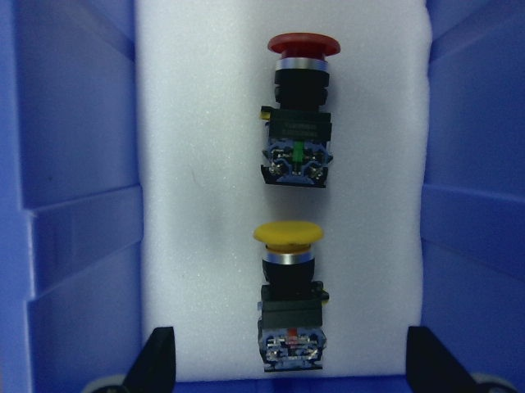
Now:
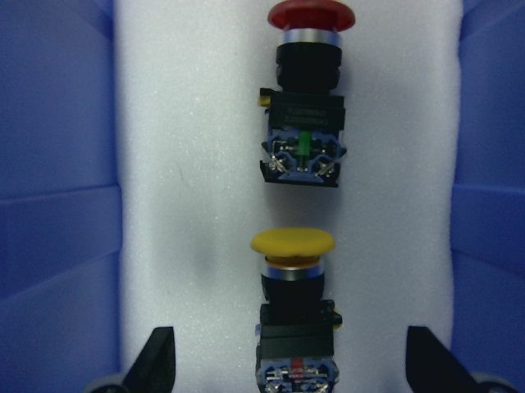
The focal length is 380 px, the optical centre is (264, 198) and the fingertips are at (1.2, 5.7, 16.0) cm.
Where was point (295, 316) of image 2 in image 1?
[290, 293]
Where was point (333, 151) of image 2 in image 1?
[322, 158]
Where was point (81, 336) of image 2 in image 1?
[109, 315]
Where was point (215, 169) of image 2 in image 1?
[222, 171]
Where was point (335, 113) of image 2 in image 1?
[323, 127]
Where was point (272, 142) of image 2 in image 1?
[272, 151]
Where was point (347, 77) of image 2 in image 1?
[334, 94]
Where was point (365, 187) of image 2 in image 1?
[349, 187]
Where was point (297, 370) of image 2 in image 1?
[292, 338]
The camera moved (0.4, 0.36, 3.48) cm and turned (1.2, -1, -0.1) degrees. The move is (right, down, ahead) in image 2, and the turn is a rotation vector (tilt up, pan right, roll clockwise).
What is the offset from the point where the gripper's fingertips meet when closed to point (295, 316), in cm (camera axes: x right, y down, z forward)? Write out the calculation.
Match in image 1: (290, 293)
Lens distortion: small
Corrected for the turn = (290, 293) rotated by (-1.2, 1, 0.1) degrees = (297, 302)
Shift in y = 302 - 316 = -14 px
Pixels from centre = 302 - 198 = 104 px
Depth = (focal length · move down - pixels from centre · move ahead) / shift = (380 · 0.36 - 104 · 3.48) / (-14) = (136.8 - 361.92) / (-14) = -225.12 / (-14) = 16.1 cm
Right of the camera = (x - centre x) · depth / focal length = (295 - 264) · 16.1 / 380 = 1.3 cm
Down from the camera = (y - centre y) · depth / focal length = (316 - 198) · 16.1 / 380 = 5.0 cm
Offset = (right, down, depth) - fingertips = (1.3, 5.0, 16.1) - (1.2, 5.7, 16.0) = (0.1, -0.7, 0.1) cm
Would closing now pinch that exact spot? yes
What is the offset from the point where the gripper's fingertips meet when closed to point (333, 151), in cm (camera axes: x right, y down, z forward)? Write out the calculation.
Match in image 1: (322, 158)
Lens distortion: small
Corrected for the turn = (322, 158) rotated by (-1.2, 1, 0.1) degrees = (329, 166)
Shift in y = 166 - 151 = 15 px
Pixels from centre = 166 - 198 = -32 px
Depth = (focal length · move down - pixels from centre · move ahead) / shift = (380 · 0.36 - (-32) · 3.48) / 15 = (136.8 - (-111.36)) / 15 = 248.16 / 15 = 16.5 cm
Right of the camera = (x - centre x) · depth / focal length = (333 - 264) · 16.5 / 380 = 3.0 cm
Down from the camera = (y - centre y) · depth / focal length = (151 - 198) · 16.5 / 380 = -2.0 cm
Offset = (right, down, depth) - fingertips = (3.0, -2.0, 16.5) - (1.2, 5.7, 16.0) = (1.8, -7.7, 0.5) cm
Would closing now pinch that exact spot? no
